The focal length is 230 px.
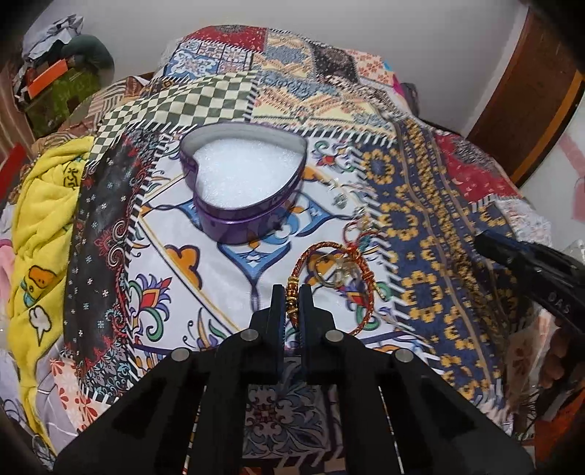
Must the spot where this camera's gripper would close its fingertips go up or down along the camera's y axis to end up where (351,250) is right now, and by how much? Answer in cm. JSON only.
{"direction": "up", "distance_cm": 2.4}

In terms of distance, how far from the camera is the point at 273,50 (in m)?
0.48

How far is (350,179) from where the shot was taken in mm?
201

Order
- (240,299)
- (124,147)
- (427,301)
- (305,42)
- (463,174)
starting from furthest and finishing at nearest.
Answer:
(305,42), (463,174), (124,147), (427,301), (240,299)

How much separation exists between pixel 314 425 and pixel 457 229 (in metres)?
0.23

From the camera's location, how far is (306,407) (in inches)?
3.67

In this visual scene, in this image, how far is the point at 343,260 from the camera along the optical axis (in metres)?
0.15

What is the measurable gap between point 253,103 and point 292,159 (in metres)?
0.12

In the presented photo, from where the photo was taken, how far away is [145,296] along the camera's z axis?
4.59 inches

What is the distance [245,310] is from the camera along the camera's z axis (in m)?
0.12

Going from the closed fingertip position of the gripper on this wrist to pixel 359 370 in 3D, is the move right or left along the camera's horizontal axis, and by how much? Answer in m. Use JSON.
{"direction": "right", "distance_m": 0.021}

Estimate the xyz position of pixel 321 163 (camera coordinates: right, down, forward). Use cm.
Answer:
(2.6, -6.7, 20.2)

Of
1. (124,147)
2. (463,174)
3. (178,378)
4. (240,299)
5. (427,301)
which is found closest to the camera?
(178,378)

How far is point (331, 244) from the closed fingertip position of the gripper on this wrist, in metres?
0.04

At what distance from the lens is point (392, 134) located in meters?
0.23

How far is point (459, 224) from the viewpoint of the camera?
0.20 metres

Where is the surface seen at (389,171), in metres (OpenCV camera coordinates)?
(0.104, -0.069, 0.221)

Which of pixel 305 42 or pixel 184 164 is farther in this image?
pixel 305 42

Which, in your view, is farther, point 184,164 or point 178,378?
point 184,164

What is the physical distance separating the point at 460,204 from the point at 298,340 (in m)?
0.25

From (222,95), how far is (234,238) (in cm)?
18.7

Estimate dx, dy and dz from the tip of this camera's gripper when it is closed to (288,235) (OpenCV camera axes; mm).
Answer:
(-3, -35, 23)

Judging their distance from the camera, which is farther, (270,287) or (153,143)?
(153,143)

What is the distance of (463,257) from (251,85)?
1.001 ft

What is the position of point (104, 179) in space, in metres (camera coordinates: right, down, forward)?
(-0.186, -0.054, 0.157)

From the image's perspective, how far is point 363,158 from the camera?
22.0cm

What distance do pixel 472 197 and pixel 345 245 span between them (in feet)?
0.67
